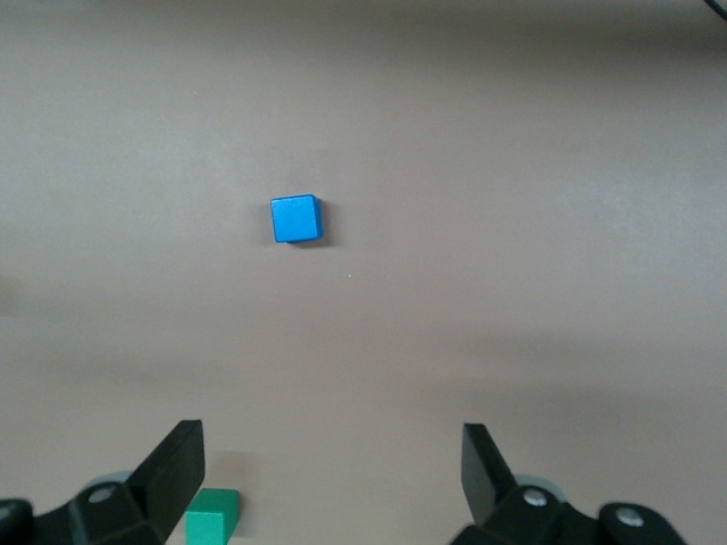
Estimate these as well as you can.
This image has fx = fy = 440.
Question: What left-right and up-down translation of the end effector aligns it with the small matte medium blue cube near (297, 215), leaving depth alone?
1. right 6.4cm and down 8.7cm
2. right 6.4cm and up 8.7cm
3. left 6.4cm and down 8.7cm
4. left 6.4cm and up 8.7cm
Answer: 4

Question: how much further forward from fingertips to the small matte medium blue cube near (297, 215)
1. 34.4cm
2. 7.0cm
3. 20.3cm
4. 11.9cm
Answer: 1

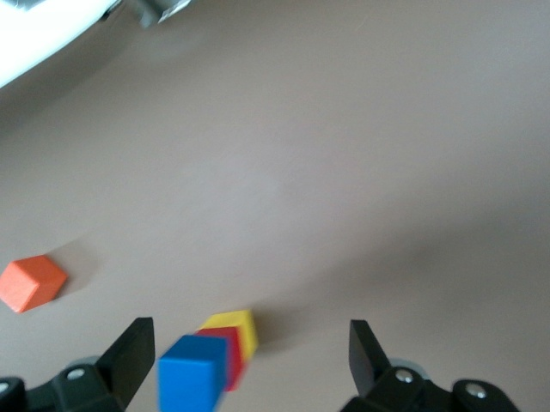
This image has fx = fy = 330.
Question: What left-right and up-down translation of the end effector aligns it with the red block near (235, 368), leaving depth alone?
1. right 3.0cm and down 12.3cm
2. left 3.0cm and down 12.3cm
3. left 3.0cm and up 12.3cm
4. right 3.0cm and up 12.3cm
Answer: 2

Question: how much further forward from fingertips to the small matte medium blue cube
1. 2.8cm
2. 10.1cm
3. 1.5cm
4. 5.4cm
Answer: 2

